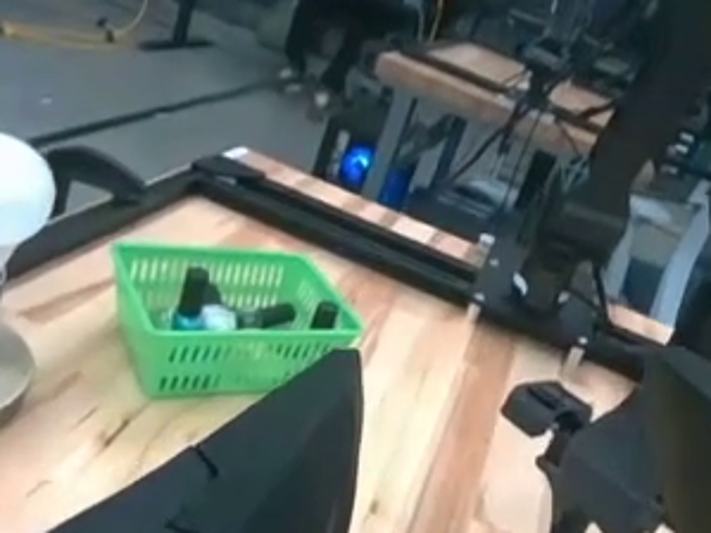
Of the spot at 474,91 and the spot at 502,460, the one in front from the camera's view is the spot at 502,460.
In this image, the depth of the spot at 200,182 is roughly 81.4 cm.
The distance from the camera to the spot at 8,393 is 44.5 cm.
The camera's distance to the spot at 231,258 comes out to 59.6 cm.
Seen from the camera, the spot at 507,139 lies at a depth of 199.8 cm.
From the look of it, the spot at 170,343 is 47.9 cm from the camera.
